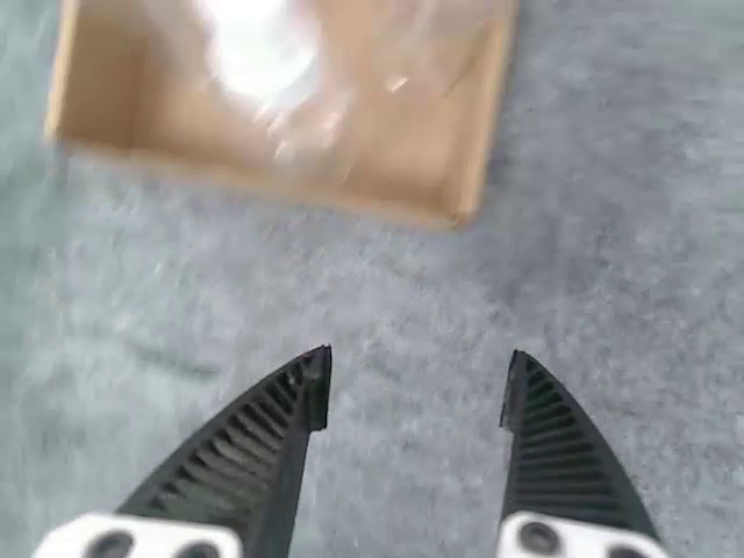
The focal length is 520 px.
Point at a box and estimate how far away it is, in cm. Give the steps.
Pixel: (471, 174)
Edges: (56, 57), (497, 116)
Span in pixels = √((497 − 56)² + (116 − 57)²) = 445 px
True span ≈ 17.1 cm
Distance = focal length × true span ÷ span in pixels = 520 × 17.1 ÷ 445 = 20.0 cm
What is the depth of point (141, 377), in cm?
23.5
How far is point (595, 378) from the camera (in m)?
0.238
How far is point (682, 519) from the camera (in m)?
0.240
